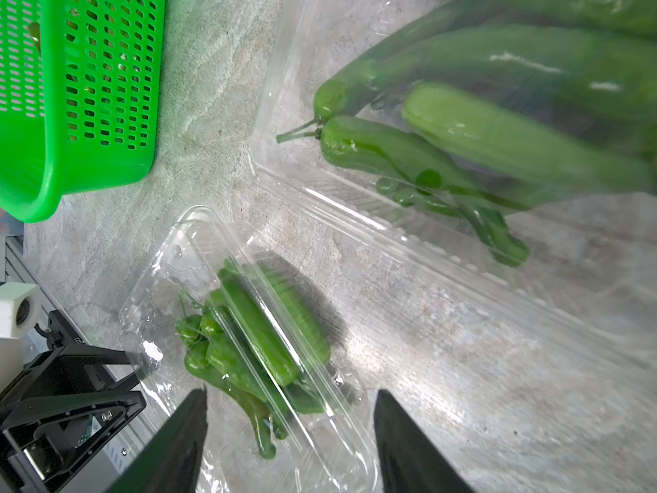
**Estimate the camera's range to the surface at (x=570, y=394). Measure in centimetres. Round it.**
15 cm.

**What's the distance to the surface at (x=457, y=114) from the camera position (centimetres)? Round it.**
12 cm.

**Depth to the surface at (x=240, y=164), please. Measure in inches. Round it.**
9 in.

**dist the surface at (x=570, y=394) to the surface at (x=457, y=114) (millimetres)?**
140 mm.

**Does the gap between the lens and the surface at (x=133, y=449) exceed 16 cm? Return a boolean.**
True

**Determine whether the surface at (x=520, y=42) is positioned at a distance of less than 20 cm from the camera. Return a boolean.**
True

